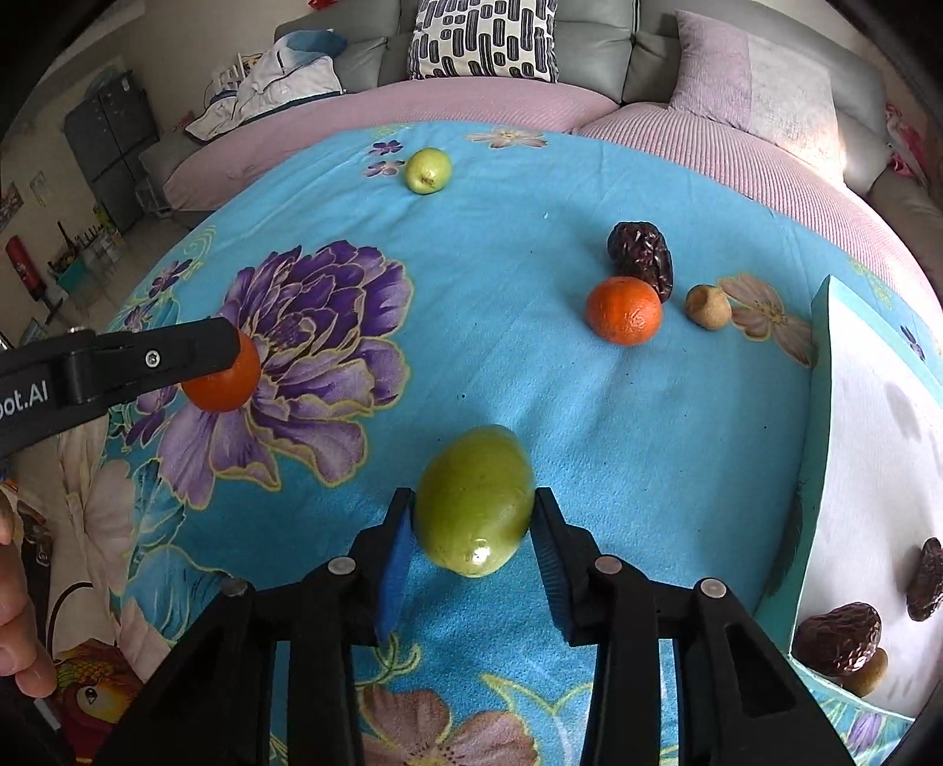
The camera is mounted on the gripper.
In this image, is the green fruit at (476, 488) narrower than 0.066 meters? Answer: yes
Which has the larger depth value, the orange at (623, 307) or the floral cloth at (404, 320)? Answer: floral cloth
